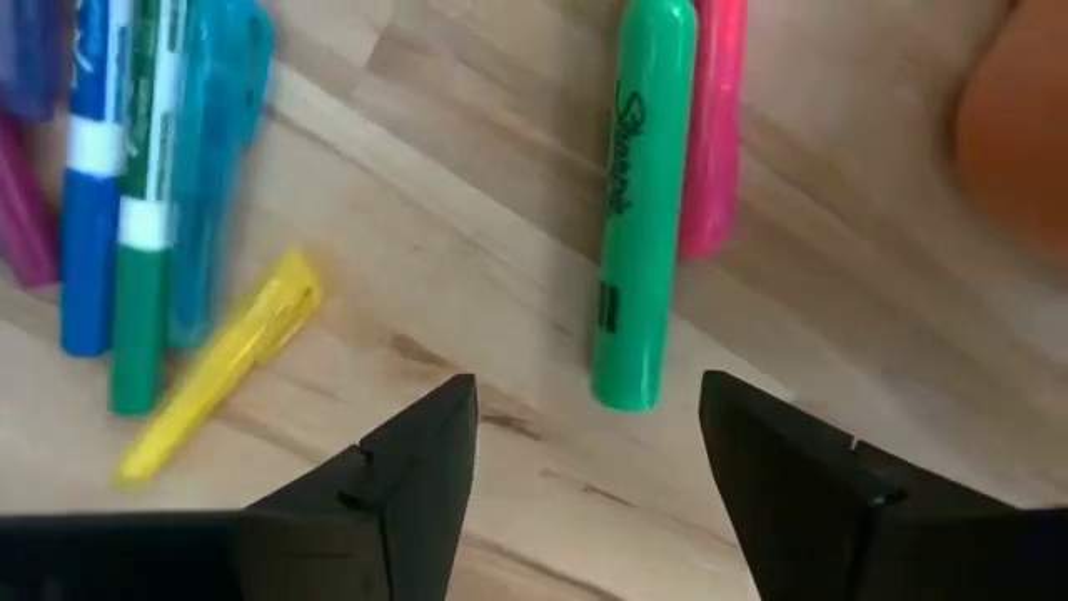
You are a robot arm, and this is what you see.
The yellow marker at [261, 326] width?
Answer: That'd be about 1.1cm.
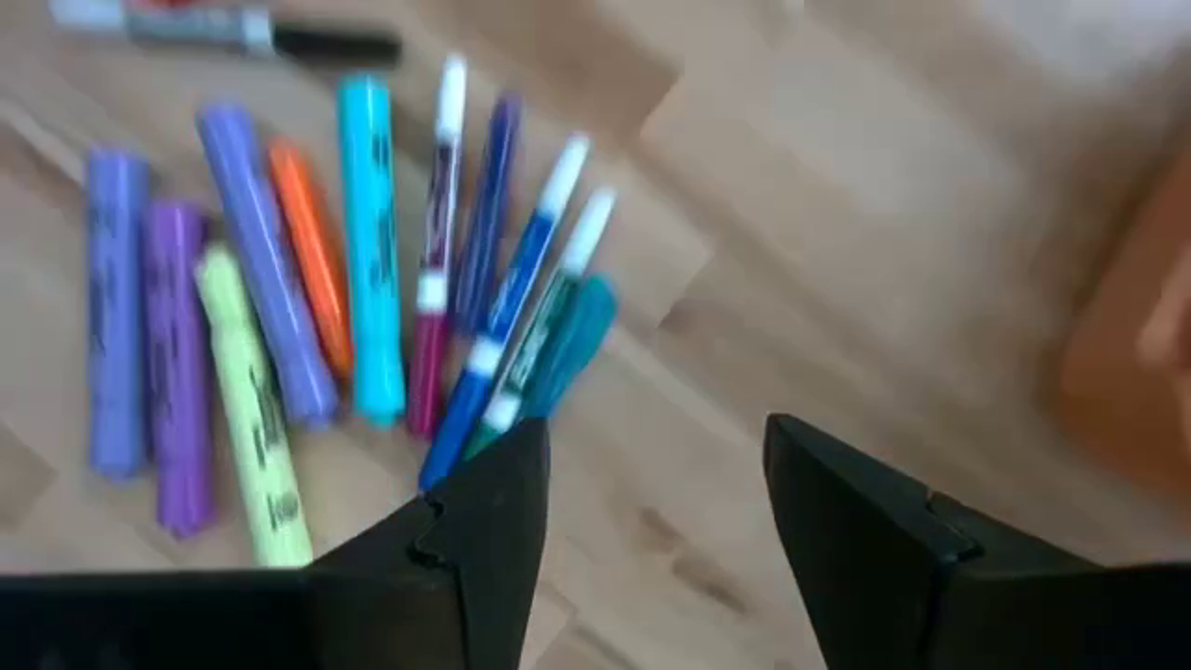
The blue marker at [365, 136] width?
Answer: That'd be about 1.6cm.
